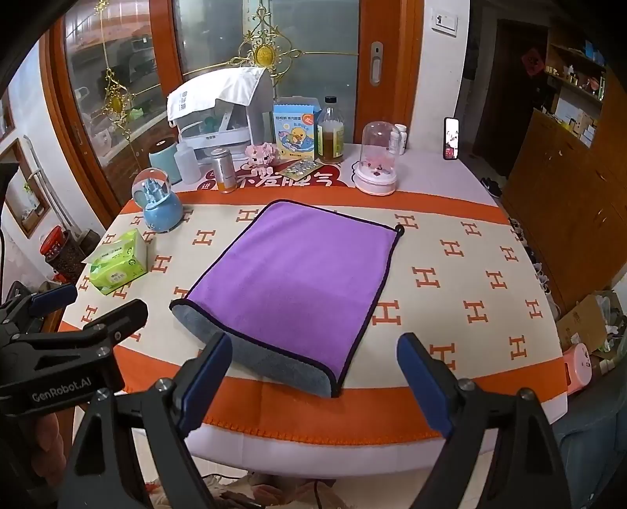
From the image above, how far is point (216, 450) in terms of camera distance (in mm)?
237

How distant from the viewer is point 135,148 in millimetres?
1182

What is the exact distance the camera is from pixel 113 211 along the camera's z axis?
3.422 feet

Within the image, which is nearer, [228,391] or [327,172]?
[228,391]

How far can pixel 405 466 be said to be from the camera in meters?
0.220

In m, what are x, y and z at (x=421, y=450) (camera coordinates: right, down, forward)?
(0.144, 0.244, 0.232)

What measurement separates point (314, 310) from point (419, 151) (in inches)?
28.51

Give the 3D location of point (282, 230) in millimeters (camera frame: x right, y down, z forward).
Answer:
(-63, -76, 469)

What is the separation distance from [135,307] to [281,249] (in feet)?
1.081

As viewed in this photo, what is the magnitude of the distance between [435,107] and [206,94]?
28.68 inches

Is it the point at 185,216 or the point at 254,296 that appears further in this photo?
the point at 185,216

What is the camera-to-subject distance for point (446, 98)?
0.571 meters

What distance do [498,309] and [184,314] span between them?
0.558 m

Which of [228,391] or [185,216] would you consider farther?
[185,216]

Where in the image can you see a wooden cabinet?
(568, 188)

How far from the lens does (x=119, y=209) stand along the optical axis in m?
1.056

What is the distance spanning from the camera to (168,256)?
17.55 inches

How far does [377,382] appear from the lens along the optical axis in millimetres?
298
